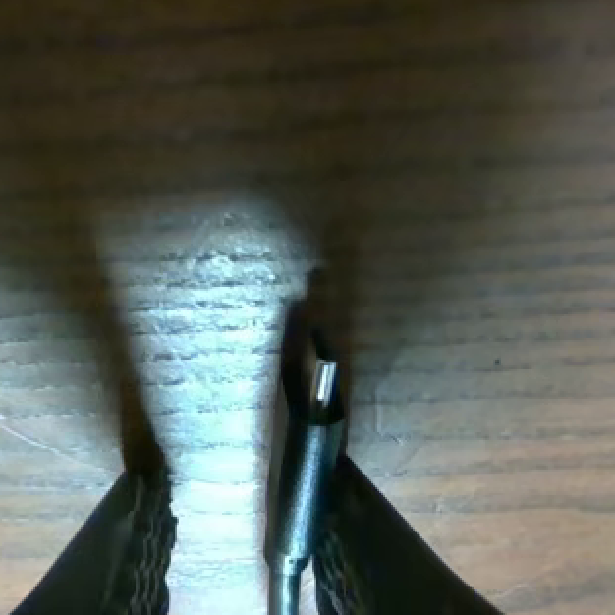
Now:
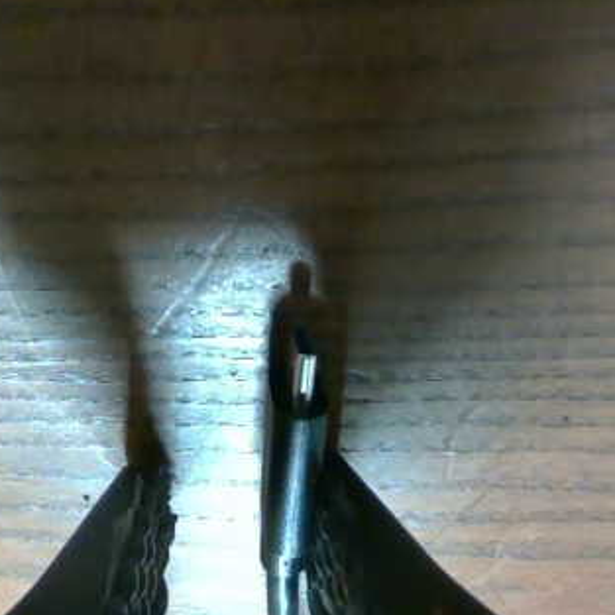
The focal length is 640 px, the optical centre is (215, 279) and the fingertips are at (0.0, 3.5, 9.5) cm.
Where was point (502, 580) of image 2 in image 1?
[446, 536]
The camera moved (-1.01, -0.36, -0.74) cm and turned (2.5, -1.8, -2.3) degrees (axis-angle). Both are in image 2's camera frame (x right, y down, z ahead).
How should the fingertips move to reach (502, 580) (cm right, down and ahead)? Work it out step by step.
In image 1: (446, 536)
Lens distortion: small
Corrected for the turn = (446, 536) rotated by (-2.5, 1.8, 2.3) degrees = (462, 582)
Shift in x = 462 - 502 = -40 px
Pixels from centre = 462 - 215 = 247 px
Depth = (focal length × move right - pixels from centre × move ahead) / shift = (640 × (-1.01) - 247 × (-0.74)) / (-40) = (-646.4 - (-182.78)) / (-40) = -463.62 / (-40) = 11.6 cm
Right of the camera = (x - centre x) × depth / focal length = (502 - 215) × 11.6 / 640 = 5.2 cm
Down from the camera = (y - centre y) × depth / focal length = (580 - 279) × 11.6 / 640 = 5.5 cm
Offset = (right, down, depth) - fingertips = (5.2, 5.5, 11.6) - (0.0, 3.5, 9.5) = (5.2, 2.0, 2.1) cm
Would closing now pinch that exact spot? no
